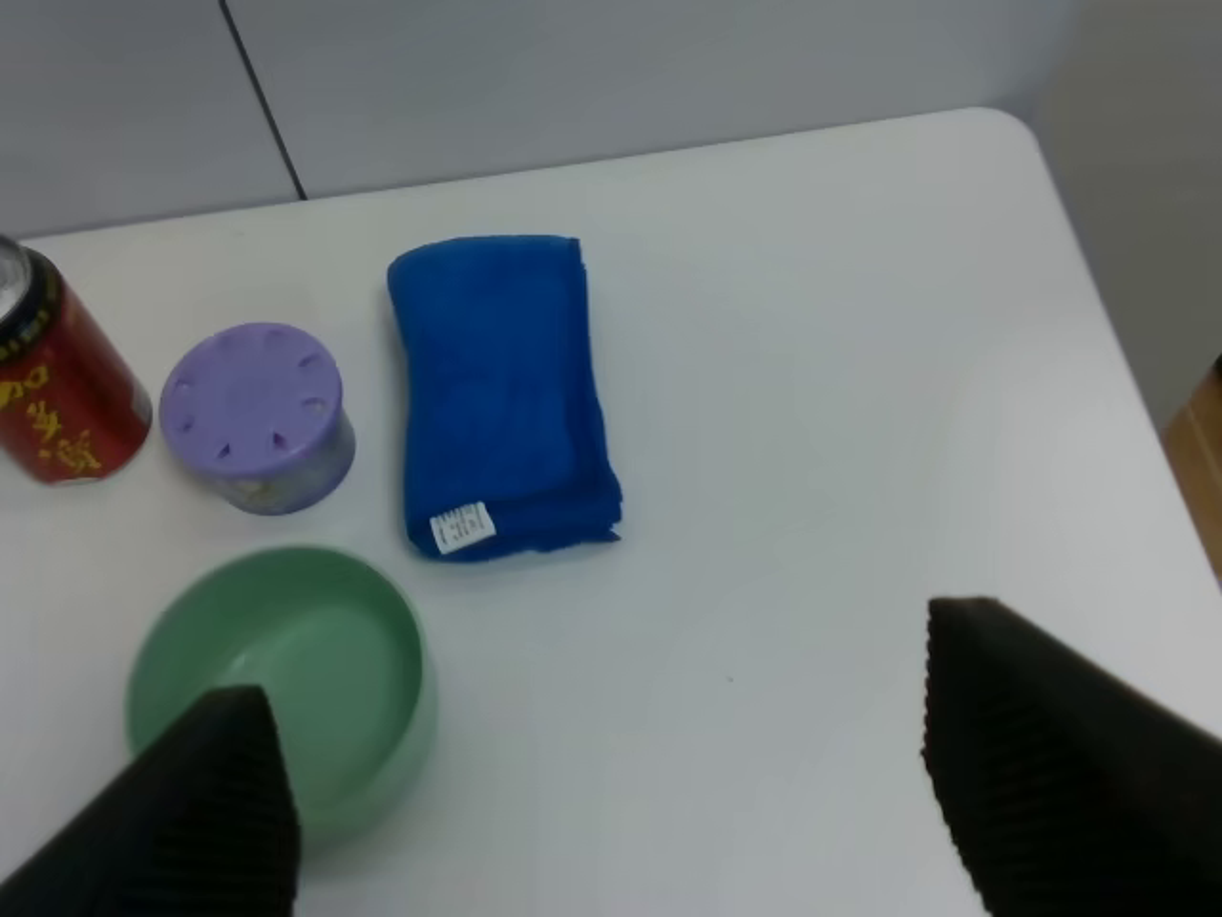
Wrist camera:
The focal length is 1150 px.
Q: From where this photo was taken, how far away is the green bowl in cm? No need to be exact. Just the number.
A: 49
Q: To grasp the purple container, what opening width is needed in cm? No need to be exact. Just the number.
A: 7
